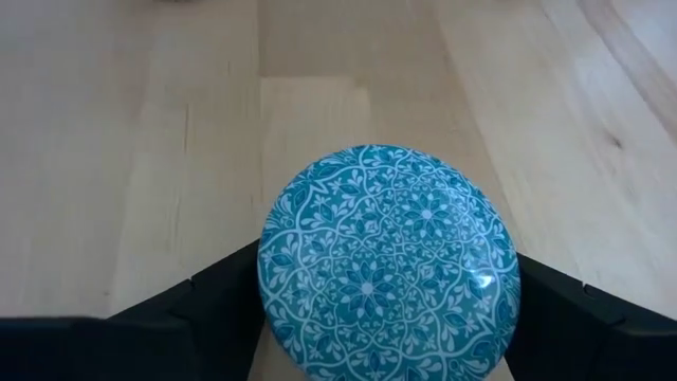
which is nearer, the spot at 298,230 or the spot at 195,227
spot at 298,230
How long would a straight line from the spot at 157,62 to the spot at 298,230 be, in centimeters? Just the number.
12.8
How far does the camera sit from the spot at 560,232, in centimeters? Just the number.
13.7
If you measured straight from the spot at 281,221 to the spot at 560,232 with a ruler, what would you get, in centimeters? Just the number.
11.7
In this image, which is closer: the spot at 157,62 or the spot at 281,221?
spot at 281,221
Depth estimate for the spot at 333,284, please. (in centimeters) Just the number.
7.5
